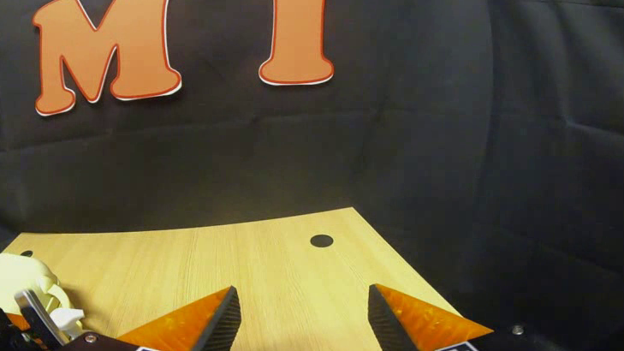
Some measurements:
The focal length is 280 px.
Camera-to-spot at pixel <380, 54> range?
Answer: 579mm
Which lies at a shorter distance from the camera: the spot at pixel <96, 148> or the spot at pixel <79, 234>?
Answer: the spot at pixel <96, 148>
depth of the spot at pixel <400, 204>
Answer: 810mm
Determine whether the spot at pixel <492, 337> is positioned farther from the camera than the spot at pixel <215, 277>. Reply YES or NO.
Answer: NO
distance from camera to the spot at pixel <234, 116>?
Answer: 543mm
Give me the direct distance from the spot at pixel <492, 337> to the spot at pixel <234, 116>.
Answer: 567mm
